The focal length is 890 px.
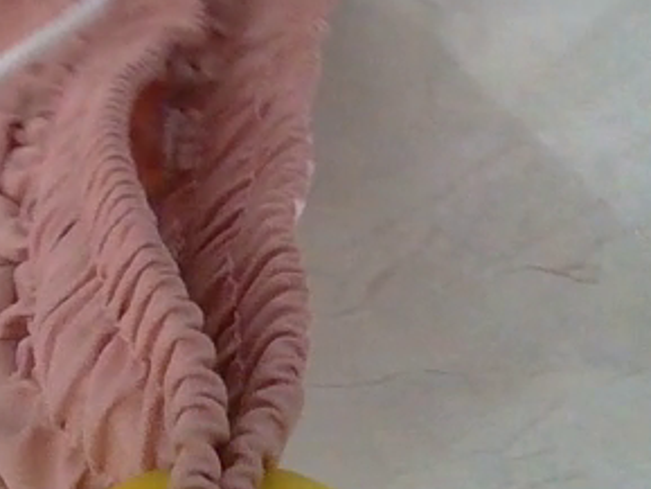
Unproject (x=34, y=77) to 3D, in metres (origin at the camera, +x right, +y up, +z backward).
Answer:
(-0.072, 0.042, -0.212)

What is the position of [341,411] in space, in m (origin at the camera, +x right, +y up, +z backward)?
(0.004, -0.046, -0.253)

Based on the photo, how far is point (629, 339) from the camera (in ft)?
0.730

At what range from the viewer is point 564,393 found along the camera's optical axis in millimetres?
229

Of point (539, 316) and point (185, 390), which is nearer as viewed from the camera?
point (185, 390)

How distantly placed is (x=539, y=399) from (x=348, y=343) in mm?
52

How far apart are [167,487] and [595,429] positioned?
163 mm

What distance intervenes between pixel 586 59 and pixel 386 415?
10.6cm

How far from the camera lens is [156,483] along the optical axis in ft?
0.286

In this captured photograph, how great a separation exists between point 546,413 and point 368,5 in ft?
0.376

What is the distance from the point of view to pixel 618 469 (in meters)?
0.226

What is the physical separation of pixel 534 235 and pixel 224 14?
0.094m

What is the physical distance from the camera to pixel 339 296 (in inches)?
9.84

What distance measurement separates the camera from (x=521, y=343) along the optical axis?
23.2cm

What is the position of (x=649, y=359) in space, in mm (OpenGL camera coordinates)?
(75, -27, -221)

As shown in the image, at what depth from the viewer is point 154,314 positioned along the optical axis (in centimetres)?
10.7

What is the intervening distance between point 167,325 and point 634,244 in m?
0.147

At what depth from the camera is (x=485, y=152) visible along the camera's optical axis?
0.231 metres

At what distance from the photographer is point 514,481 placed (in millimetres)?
236
